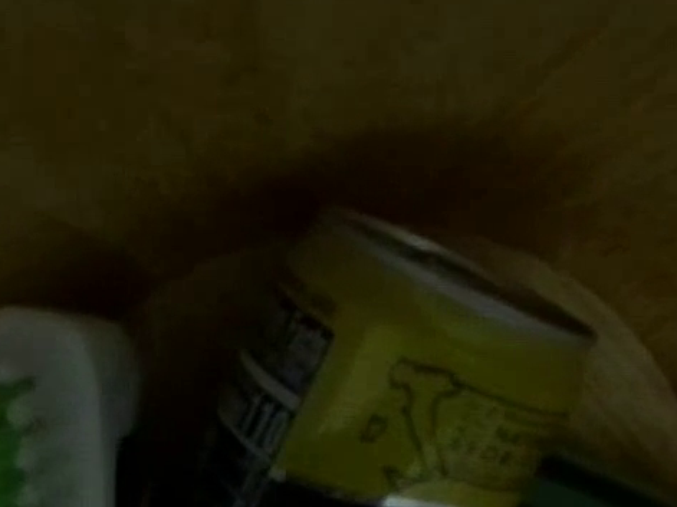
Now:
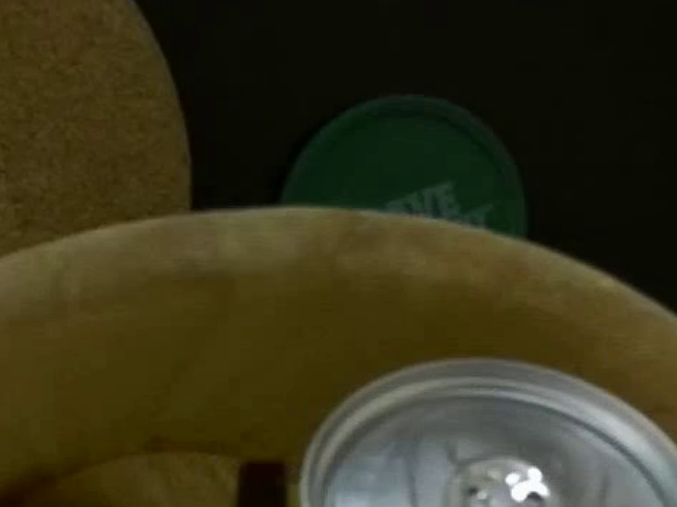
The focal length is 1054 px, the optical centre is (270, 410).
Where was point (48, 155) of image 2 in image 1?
out of view
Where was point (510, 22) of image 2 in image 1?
out of view
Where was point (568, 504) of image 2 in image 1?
out of view
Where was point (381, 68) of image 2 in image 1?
out of view
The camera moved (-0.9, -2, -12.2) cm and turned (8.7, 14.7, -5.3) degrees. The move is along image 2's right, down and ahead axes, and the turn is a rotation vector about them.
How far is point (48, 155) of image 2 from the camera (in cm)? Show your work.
Match in image 1: out of view, so can't triangulate
Estimated depth ≈ 30.8 cm
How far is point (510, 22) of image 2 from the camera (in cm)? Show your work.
Match in image 1: out of view, so can't triangulate
Estimated depth ≈ 34.9 cm
